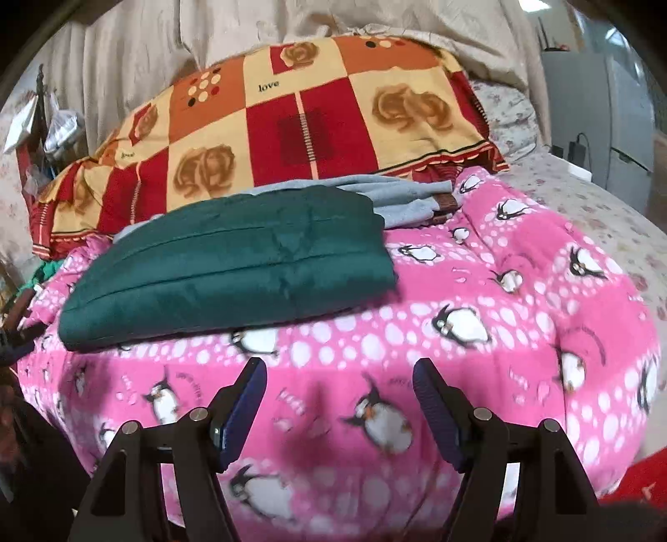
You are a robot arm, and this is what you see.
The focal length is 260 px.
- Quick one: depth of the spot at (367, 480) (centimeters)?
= 14
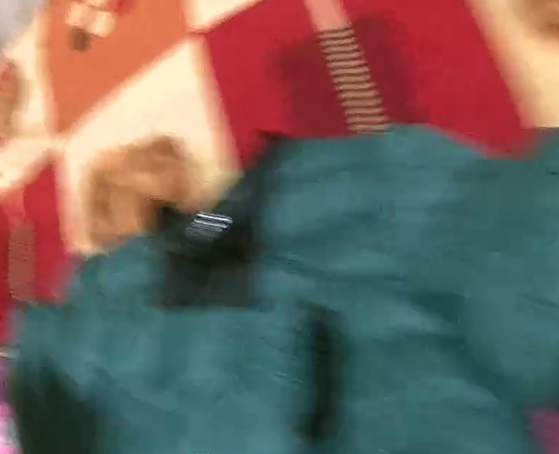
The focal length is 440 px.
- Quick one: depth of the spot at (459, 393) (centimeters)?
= 22
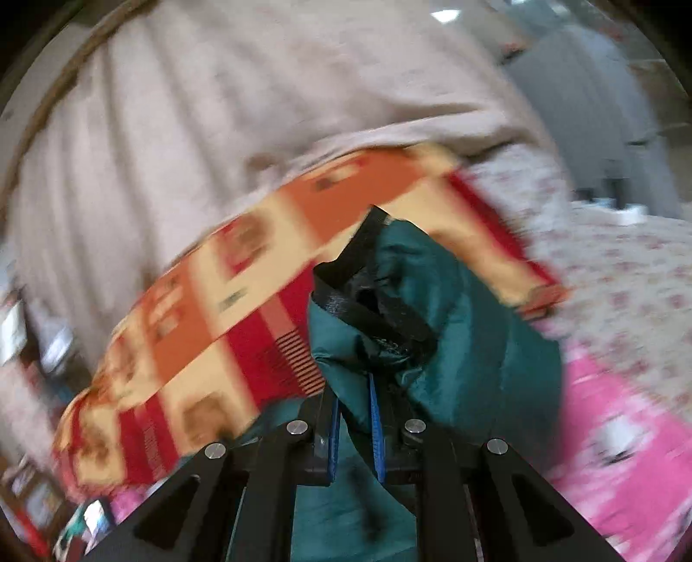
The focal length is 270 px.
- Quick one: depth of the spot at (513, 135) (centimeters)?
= 39
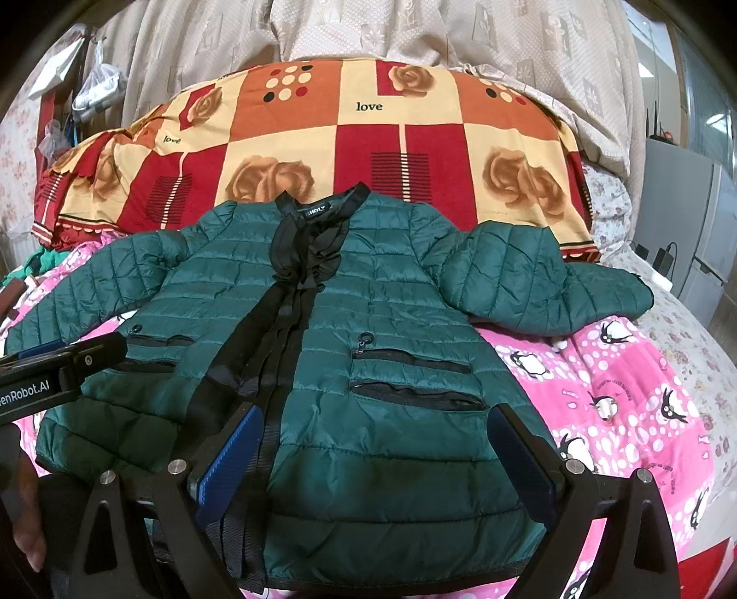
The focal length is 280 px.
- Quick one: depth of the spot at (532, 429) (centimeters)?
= 19
